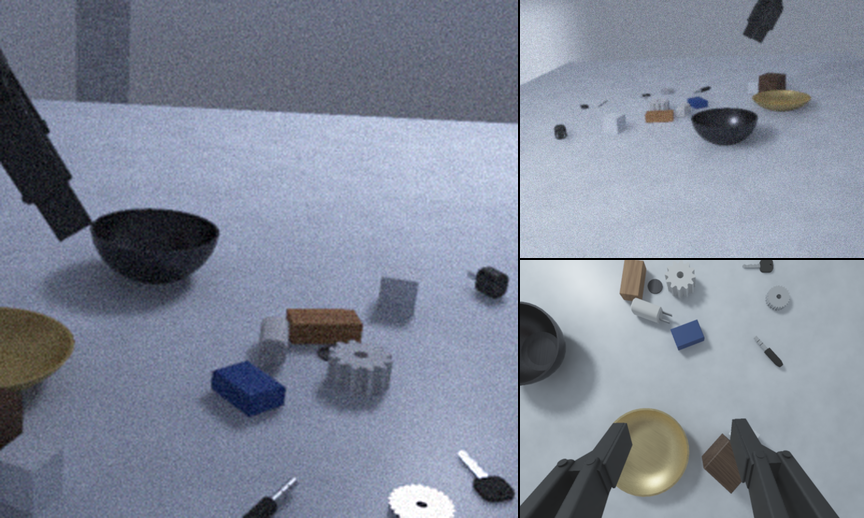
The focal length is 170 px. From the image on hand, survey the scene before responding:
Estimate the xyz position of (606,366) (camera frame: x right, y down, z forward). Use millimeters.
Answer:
(-143, -37, 287)

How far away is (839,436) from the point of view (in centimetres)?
27.9

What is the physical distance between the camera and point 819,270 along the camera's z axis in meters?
0.295

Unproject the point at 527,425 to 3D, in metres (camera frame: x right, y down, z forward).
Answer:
(-0.270, 0.060, 0.282)

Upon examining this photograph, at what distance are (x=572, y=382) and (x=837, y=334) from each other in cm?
45.8

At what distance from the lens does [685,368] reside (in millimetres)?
286

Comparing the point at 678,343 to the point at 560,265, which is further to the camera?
the point at 560,265

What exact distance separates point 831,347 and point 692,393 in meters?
0.252

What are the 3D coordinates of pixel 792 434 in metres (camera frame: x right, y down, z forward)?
(0.168, 0.076, 0.280)

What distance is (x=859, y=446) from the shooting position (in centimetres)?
27.8

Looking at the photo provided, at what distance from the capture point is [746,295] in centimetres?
29.3

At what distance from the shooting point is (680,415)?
28.2cm

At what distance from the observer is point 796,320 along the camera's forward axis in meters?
0.291

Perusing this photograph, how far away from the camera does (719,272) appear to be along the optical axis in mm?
296

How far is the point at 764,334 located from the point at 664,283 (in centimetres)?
19.4

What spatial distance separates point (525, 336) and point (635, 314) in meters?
0.183

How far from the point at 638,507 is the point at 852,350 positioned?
0.447m

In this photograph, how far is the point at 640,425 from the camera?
0.906 feet

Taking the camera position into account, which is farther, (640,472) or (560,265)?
(560,265)

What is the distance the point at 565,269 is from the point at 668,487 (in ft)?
1.308
